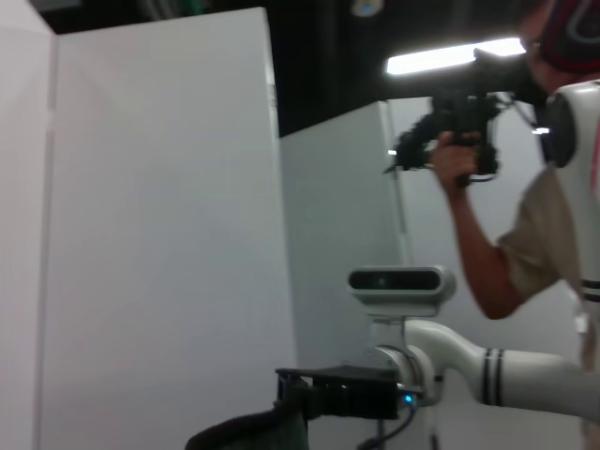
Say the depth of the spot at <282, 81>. Approximately 296.8 centimeters.
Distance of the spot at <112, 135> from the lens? 84.1 centimeters or so.
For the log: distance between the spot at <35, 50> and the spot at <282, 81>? roughly 221.1 centimeters
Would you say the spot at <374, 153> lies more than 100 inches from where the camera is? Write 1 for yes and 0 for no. 0
